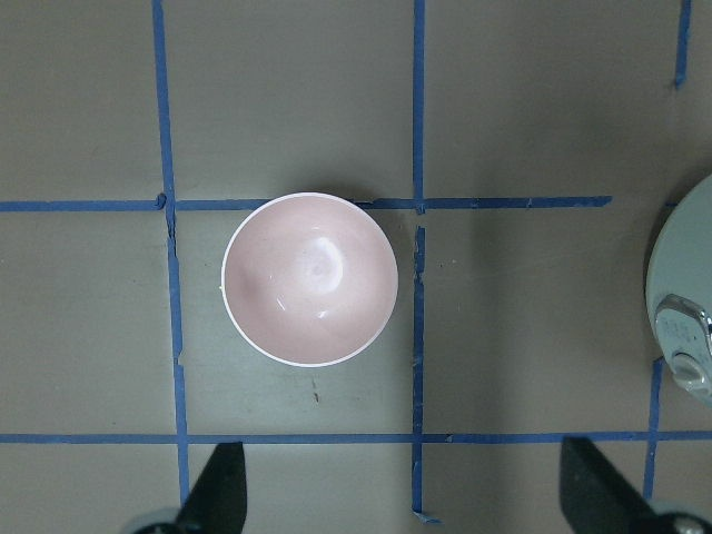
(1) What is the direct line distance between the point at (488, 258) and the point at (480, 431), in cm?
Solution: ~17.8cm
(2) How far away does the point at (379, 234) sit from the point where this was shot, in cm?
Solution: ~45.0cm
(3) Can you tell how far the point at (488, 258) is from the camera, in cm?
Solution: ~50.2cm
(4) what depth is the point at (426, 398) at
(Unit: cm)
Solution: ~52.2cm
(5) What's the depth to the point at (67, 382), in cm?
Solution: ~52.2cm
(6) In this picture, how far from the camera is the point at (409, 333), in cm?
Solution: ~51.3cm
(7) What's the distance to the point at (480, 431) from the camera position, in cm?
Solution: ~52.6cm
